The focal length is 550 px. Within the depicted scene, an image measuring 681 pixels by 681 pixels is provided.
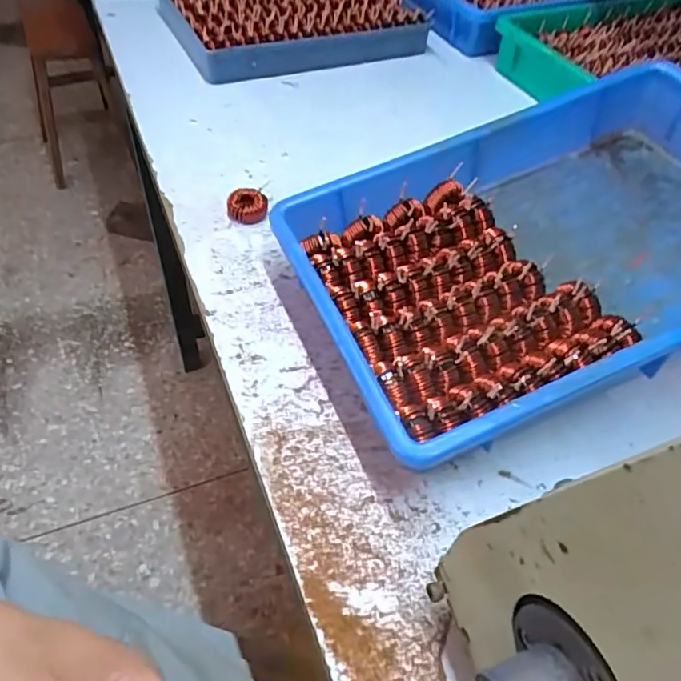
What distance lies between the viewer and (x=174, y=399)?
4.131ft

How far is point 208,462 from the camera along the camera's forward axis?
116.5cm

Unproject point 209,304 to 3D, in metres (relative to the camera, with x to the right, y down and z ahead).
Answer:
(-0.108, -0.029, 0.450)

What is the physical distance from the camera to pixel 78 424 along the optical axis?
1195 millimetres

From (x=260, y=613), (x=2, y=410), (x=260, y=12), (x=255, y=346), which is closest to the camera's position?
(x=255, y=346)

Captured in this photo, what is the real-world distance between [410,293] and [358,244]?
61mm

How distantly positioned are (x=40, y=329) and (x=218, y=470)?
0.629m

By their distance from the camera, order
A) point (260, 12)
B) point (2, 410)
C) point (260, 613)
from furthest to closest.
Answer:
point (2, 410) → point (260, 613) → point (260, 12)

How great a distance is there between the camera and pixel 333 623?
301 mm

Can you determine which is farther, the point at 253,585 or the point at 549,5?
the point at 253,585

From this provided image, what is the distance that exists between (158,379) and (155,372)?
0.083ft

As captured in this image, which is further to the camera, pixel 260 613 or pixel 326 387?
pixel 260 613

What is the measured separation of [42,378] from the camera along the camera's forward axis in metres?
1.276

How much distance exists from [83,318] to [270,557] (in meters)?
0.800

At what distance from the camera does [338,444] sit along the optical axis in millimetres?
376

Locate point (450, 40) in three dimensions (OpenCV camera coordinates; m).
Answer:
(0.154, -0.425, 0.821)

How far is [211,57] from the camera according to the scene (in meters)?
0.671

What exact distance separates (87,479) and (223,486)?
279mm

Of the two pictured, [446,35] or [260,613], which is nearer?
[446,35]

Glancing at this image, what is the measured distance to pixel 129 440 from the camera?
1.180 metres

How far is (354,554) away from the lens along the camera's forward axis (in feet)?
1.077

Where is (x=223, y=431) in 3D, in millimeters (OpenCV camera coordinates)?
(-262, 206, 1215)

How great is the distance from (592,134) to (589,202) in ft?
0.270
